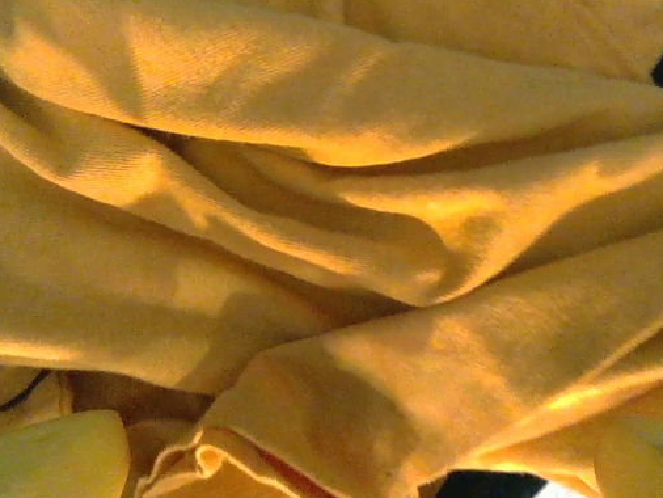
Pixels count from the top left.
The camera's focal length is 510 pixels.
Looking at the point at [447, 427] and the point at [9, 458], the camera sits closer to the point at [9, 458].
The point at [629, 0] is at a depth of 10.9 centimetres.
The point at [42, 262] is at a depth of 12.3 centimetres.
